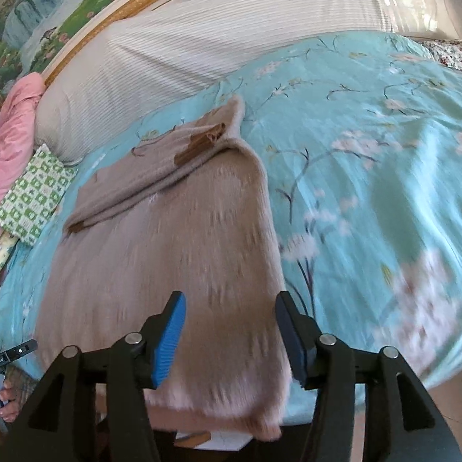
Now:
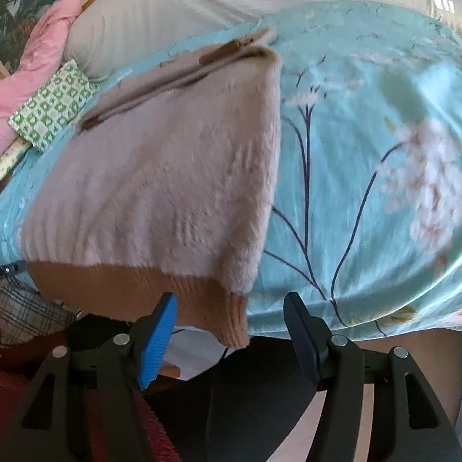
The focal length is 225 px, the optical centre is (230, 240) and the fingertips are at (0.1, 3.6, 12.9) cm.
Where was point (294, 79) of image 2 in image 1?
[285, 205]
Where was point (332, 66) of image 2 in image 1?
[319, 173]
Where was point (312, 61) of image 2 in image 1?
[297, 166]
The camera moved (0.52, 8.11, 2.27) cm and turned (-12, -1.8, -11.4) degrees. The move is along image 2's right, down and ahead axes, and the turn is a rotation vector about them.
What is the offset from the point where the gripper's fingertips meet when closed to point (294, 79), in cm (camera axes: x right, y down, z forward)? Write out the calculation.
In image 1: (285, 205)
Lens distortion: too large to triangulate
Estimated depth ≈ 14.6 cm
Right of the camera ≈ 5.4 cm
Down from the camera ≈ -13.4 cm
From the fingertips = (right, down, depth) - fingertips = (5.4, -13.4, 14.6) - (0.1, 3.6, 12.9) = (5.3, -17.0, 1.7) cm
Between the fingers? no
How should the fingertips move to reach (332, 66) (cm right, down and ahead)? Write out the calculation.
In image 1: (319, 173)
Lens distortion: too large to triangulate
Estimated depth ≈ 14.2 cm
Right of the camera ≈ 9.2 cm
Down from the camera ≈ -15.8 cm
From the fingertips = (right, down, depth) - fingertips = (9.2, -15.8, 14.2) - (0.1, 3.6, 12.9) = (9.1, -19.4, 1.3) cm
Between the fingers? no
